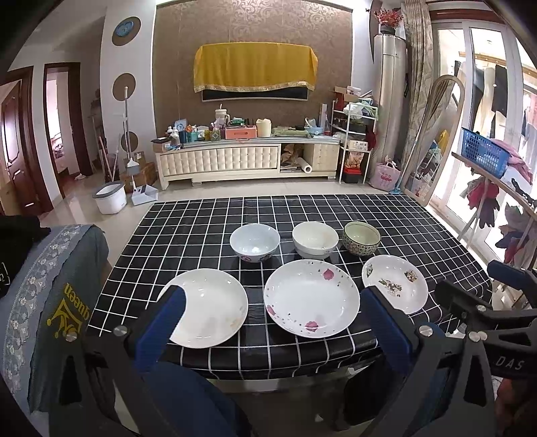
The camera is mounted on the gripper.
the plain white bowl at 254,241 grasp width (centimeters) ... 11.4
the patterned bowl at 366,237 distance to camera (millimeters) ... 537
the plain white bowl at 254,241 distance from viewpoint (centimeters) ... 51.1
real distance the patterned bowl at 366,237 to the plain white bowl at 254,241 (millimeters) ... 310
